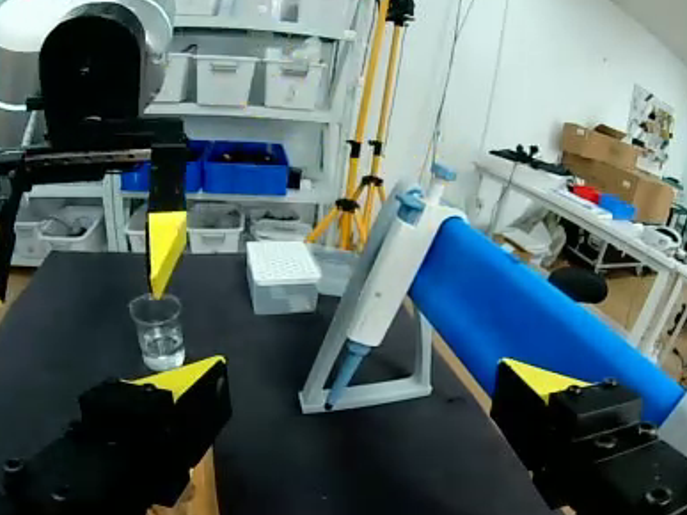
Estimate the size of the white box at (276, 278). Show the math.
Real span ~ 10.5 cm
Opposite edges: (249, 278), (318, 278)
Span in the image = 318 - 249 = 69 px
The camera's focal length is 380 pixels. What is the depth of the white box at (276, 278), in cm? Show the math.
Distance from the camera = focal length * real span / span in the image = 380 * 10.5 / 69 = 57.8 cm
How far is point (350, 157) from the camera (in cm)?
175.7
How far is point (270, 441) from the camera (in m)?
0.345
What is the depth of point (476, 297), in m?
0.215
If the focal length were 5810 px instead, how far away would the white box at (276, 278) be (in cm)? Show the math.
Distance from the camera = focal length * real span / span in the image = 5810 * 10.5 / 69 = 884.1 cm
